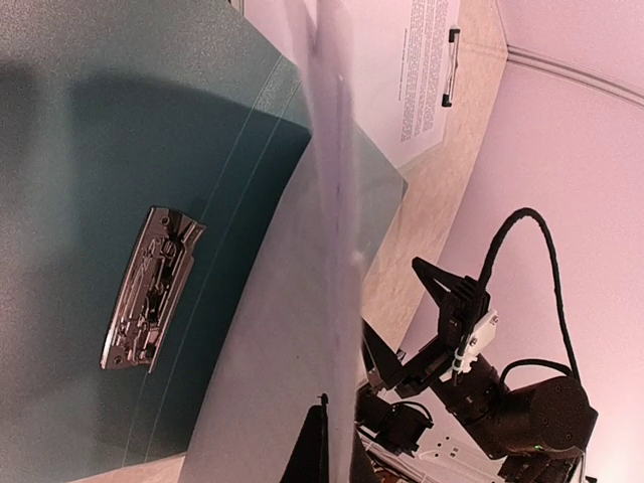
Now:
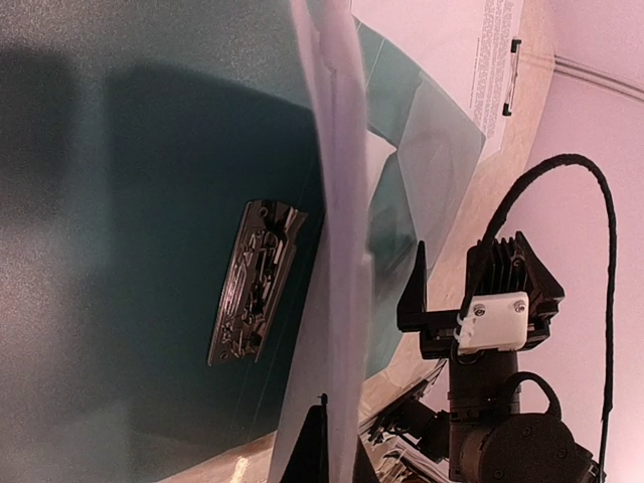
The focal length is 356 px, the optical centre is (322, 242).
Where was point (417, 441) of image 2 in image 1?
[375, 434]
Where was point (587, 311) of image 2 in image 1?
[545, 300]
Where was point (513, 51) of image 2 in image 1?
[451, 41]
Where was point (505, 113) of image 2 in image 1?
[445, 104]
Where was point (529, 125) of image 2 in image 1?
[479, 115]
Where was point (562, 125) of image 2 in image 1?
[517, 114]
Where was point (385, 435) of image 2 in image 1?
hidden
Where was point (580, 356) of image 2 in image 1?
[540, 346]
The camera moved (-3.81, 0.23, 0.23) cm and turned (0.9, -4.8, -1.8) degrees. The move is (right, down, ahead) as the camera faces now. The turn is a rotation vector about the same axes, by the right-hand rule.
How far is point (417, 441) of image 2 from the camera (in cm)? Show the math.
Match in image 1: (375, 434)
Lens distortion: too large to triangulate
Depth by eye ≈ 56.0 cm
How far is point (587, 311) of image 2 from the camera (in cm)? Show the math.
Match in image 1: (545, 300)
Lens distortion: too large to triangulate
Depth by eye ≈ 57.7 cm
